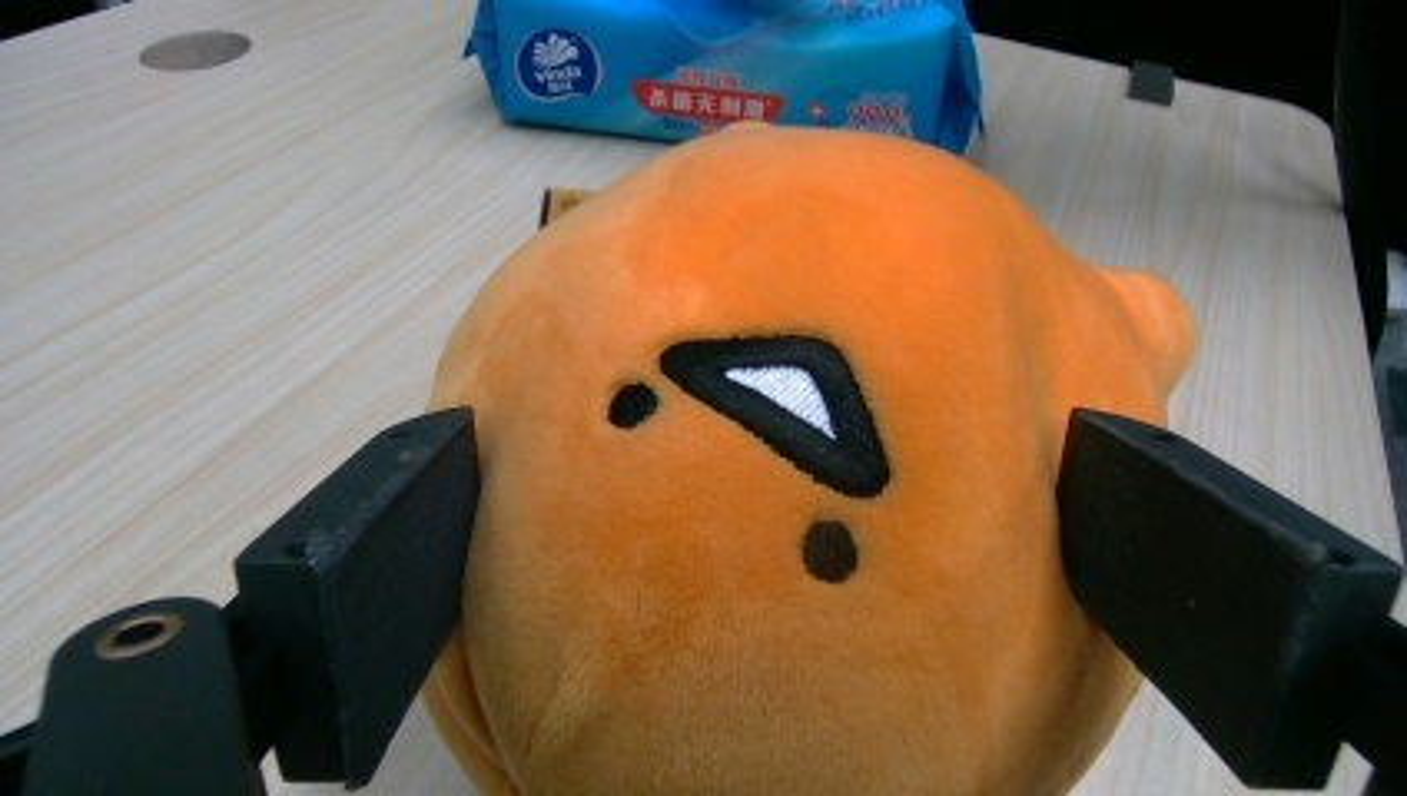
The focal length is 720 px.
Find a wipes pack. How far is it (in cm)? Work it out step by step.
Pixel: (662, 71)
Endpoints: (486, 76), (977, 76)
Span in pixels = 977 − 486 = 491 px
Actual span ≈ 20.0 cm
Depth = focal length × actual span ÷ span in pixels = 720 × 20.0 ÷ 491 = 29.3 cm
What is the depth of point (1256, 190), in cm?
30.9
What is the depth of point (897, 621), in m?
0.07
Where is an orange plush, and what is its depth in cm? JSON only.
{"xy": [774, 359], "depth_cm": 7.9}
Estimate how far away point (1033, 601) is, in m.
0.08
